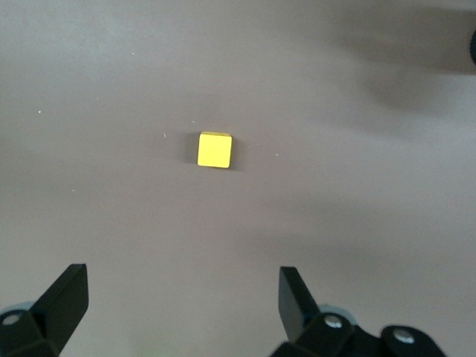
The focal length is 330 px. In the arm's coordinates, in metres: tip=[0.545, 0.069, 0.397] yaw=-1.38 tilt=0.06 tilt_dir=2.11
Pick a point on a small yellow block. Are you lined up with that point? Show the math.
Small yellow block: at (214, 143)
Where the gripper would land: (210, 163)
Offset right in the image ≈ 0.007 m
Offset up in the image ≈ 0.030 m
Image right, in the arm's axes = (cos(yaw), sin(yaw)) = (cos(-1.38), sin(-1.38)) = (0.190, -0.982)
Image up, in the arm's axes = (-sin(yaw), cos(yaw)) = (0.982, 0.190)
Move = offset right × image right + offset up × image up = 0.007 × (0.190, -0.982) + 0.030 × (0.982, 0.190) = (0.031, -0.001) m
Target = tip + move = (0.545, 0.069) + (0.031, -0.001) = (0.576, 0.068) m
Distance to move = √(0.031² + (-0.001)²) = 0.031 m
Lined up (within 0.02 m)? 0.031 ≥ 0.02, so no
